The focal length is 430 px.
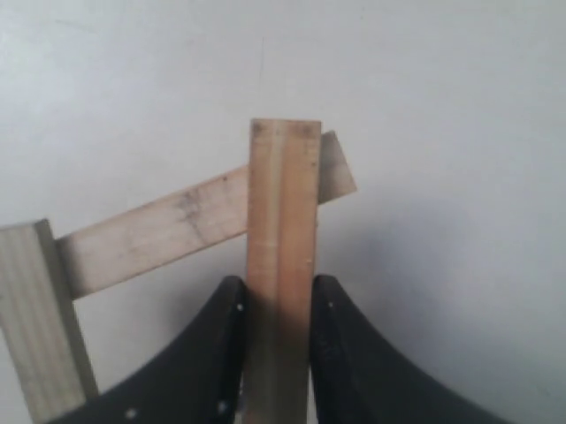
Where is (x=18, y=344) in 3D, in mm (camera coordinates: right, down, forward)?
(-61, 35, 102)

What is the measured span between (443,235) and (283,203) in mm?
98

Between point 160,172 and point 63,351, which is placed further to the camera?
point 160,172

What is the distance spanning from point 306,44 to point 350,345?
13.3cm

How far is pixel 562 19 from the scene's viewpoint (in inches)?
6.77

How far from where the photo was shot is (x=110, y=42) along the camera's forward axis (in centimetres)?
18.1

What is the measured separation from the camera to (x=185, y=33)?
7.07 inches

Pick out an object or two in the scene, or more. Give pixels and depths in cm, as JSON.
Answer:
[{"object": "crossing stick", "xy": [160, 231], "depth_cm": 10.5}, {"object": "held stick", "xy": [283, 222], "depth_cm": 9.8}]

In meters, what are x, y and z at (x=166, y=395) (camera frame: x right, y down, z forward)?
(-0.017, 0.029, 0.063)

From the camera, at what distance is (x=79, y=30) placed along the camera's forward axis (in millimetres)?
182

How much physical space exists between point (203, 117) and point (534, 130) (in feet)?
0.427

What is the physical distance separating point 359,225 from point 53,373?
113mm

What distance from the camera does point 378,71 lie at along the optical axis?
0.574 ft

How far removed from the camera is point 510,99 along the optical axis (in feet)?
0.564

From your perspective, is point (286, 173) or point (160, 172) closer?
point (286, 173)

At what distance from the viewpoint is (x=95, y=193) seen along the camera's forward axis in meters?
0.179

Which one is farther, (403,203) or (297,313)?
(403,203)

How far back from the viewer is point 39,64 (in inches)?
7.19
